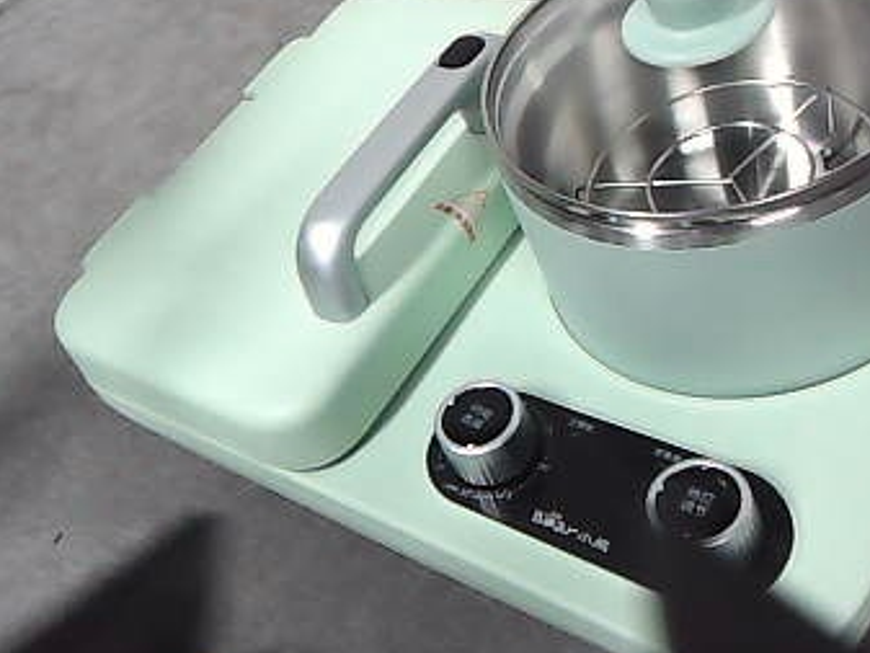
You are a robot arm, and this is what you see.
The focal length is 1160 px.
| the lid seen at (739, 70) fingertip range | 0.304 m |
